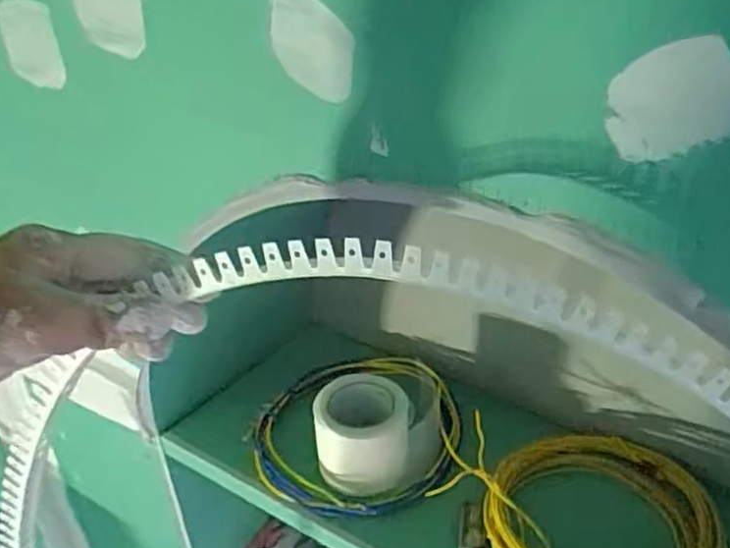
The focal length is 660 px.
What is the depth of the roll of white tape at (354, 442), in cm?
80.3
